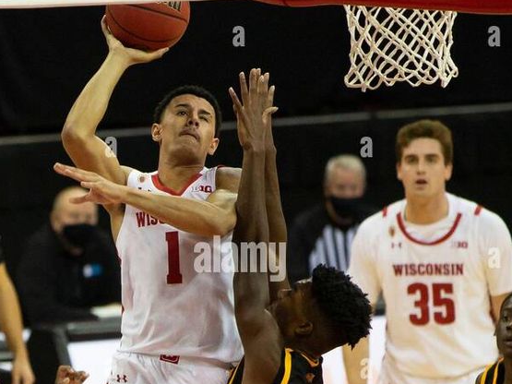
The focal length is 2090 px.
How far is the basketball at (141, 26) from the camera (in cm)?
709.4
